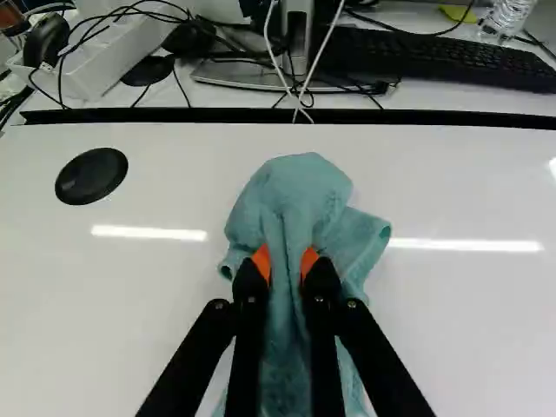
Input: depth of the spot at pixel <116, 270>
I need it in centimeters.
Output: 20.9 centimeters
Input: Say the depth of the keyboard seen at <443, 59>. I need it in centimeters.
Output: 32.1 centimeters
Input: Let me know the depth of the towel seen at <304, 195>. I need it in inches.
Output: 6.4 inches
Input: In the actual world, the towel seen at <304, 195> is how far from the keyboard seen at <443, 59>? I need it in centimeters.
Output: 36.7 centimeters
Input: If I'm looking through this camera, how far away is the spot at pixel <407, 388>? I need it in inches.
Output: 3.2 inches
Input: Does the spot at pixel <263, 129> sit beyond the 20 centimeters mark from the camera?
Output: yep
